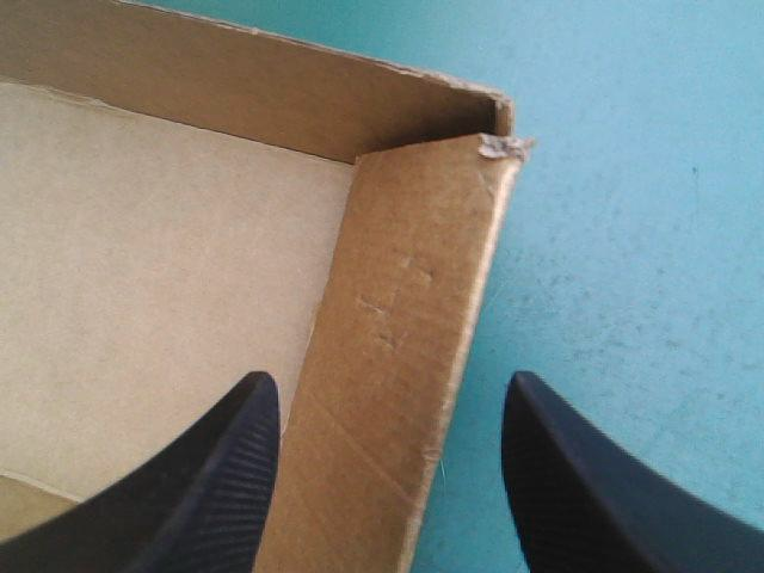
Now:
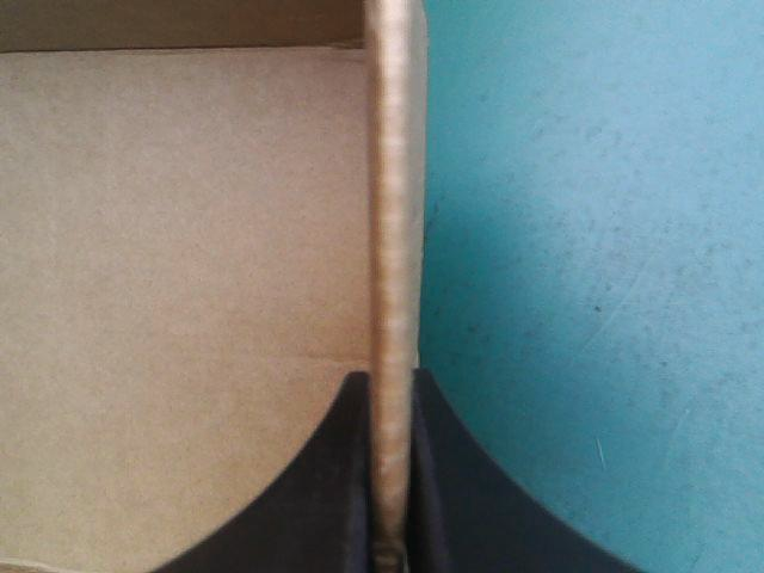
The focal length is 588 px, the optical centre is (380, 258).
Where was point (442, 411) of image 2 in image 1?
on the gripper
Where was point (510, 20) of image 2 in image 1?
[384, 31]
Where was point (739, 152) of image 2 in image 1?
[586, 188]
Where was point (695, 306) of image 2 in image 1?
[537, 332]
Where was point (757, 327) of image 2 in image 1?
[590, 355]
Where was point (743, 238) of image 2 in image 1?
[583, 270]
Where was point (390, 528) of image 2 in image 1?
moved
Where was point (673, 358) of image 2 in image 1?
hidden
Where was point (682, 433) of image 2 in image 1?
hidden
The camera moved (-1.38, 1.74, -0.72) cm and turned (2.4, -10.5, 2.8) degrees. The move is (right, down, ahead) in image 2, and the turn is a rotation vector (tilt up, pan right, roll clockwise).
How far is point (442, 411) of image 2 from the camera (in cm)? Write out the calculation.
Match in image 1: it moves with the camera, so can't triangulate
Estimated depth ≈ 10.0 cm
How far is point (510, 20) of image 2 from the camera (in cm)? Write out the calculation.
Match in image 1: (384, 31)
Lens distortion: small
Corrected for the turn = (384, 31) rotated by (-2.4, 10.5, -2.8) degrees = (482, 53)
Shift in y = 53 − 20 = 33 px
Pixels from centre = 53 − 258 = -205 px
Depth = (focal length × move down − pixels from centre × move ahead) ÷ shift = (588 × 1.74 − (-205) × (-0.72)) ÷ 33 = (1023.12 − 147.6) ÷ 33 = 875.52 ÷ 33 = 26.5 cm
